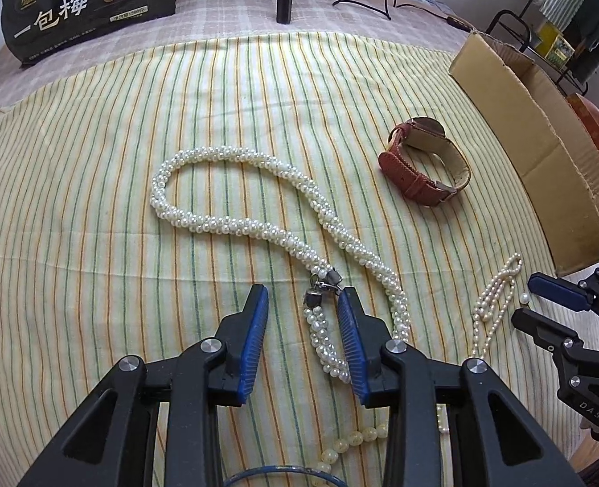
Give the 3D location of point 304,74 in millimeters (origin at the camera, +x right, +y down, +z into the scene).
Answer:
(3, -128, 181)

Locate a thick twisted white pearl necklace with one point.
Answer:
(228, 192)

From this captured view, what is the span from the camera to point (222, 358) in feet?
0.249

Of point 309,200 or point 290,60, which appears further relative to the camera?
point 290,60

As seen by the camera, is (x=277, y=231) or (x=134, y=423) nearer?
(x=134, y=423)

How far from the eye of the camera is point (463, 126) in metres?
0.194

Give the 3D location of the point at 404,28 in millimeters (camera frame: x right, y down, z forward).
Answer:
(143, -288, 268)

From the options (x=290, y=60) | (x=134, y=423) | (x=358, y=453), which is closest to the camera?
(x=134, y=423)

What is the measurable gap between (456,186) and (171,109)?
0.196 m

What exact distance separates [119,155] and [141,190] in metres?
0.034

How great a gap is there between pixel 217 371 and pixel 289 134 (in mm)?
136

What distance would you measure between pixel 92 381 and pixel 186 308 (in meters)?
0.066

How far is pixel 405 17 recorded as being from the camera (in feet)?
0.954

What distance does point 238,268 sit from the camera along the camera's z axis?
0.412 ft

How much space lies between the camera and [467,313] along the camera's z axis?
137 millimetres

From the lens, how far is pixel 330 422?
0.353 ft

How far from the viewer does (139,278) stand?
11.5 centimetres

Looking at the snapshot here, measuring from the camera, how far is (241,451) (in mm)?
97
